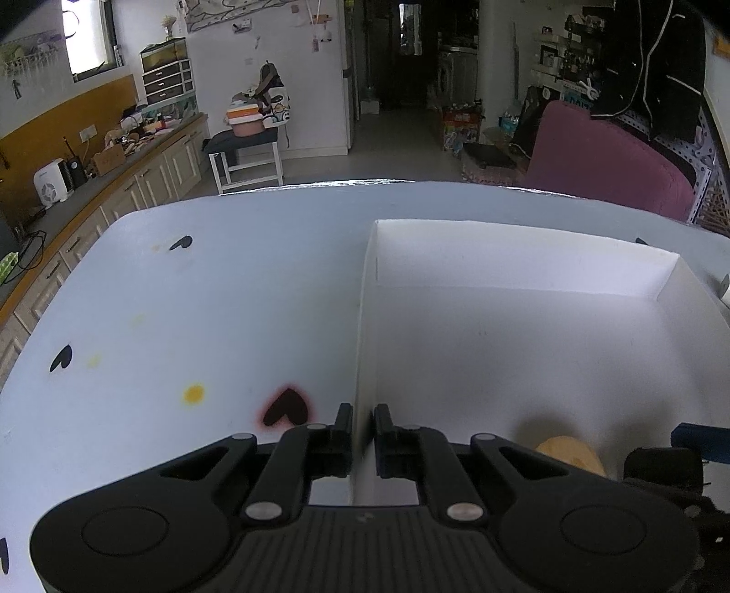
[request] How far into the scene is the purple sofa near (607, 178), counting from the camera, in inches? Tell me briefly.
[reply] Roughly 28.2 inches from the viewpoint.
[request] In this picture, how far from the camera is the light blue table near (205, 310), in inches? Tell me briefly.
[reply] 9.2 inches from the camera.
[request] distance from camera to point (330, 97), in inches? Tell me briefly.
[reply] 79.5 inches from the camera.
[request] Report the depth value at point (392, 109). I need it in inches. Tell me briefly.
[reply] Roughly 133.7 inches.
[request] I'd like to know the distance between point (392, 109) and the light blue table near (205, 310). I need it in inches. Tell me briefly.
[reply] Looks like 162.6 inches.
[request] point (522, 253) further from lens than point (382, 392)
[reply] Yes
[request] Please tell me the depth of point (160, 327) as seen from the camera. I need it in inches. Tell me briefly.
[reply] Around 8.8 inches.
